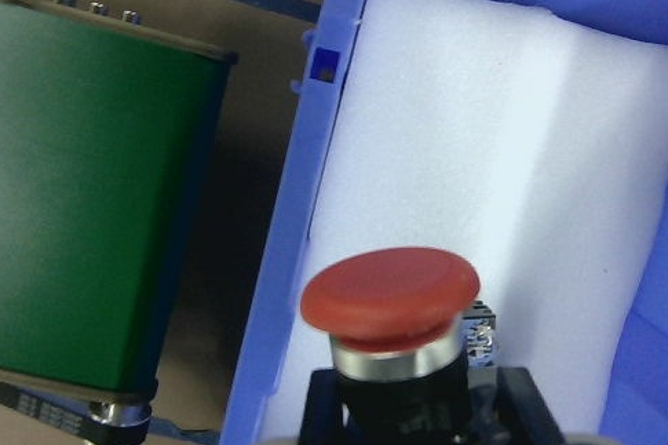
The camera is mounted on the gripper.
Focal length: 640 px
A gripper closing on the red mushroom-capped push-button near column 391, row 299 needs an opening of about 4.1 cm.
Seen from the camera, the red mushroom-capped push-button near column 391, row 299 lies at a depth of 14.3 cm.
